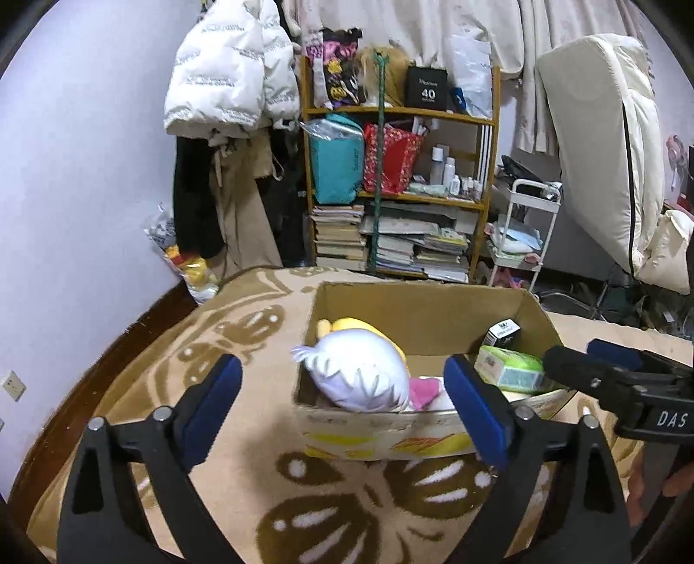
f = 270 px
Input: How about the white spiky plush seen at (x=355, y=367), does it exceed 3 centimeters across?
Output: yes
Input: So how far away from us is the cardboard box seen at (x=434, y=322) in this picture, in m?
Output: I'd estimate 0.288 meters.
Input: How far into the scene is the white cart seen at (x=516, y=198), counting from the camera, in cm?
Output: About 67.5 centimeters.
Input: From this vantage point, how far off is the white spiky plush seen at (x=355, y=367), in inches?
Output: Close to 5.2 inches.
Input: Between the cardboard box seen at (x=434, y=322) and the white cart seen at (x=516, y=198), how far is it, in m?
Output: About 0.658 meters, straight-line.
